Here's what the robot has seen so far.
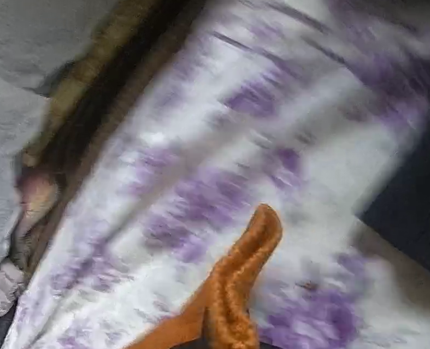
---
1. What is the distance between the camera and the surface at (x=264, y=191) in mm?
Estimated at 141 millimeters.
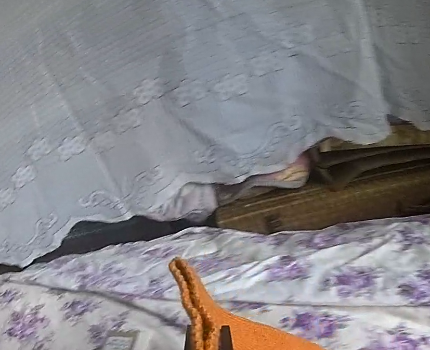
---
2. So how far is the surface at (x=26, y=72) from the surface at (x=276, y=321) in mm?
The distance is about 536 millimeters.
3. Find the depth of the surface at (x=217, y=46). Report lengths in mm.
It's about 443 millimeters away.
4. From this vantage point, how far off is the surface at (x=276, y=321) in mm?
Close to 286 millimeters.
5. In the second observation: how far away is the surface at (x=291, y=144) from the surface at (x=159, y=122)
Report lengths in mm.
Around 203 millimeters.
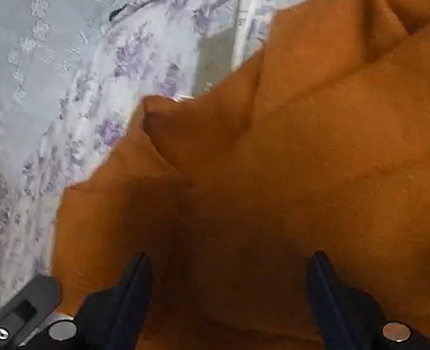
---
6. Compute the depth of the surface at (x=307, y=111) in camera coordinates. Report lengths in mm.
I'd estimate 151 millimeters.
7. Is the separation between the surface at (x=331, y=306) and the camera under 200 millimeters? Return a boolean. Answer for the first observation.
True
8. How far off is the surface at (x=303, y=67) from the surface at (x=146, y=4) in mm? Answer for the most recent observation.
Straight line: 337 millimeters.
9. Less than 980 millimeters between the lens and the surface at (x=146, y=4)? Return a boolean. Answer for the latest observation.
True
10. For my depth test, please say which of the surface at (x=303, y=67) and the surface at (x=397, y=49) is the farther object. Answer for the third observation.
The surface at (x=303, y=67) lies farther out.
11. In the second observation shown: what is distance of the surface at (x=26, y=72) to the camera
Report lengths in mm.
I'd estimate 465 millimeters.
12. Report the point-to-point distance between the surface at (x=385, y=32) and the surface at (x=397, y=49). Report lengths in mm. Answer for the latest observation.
Roughly 13 millimeters.
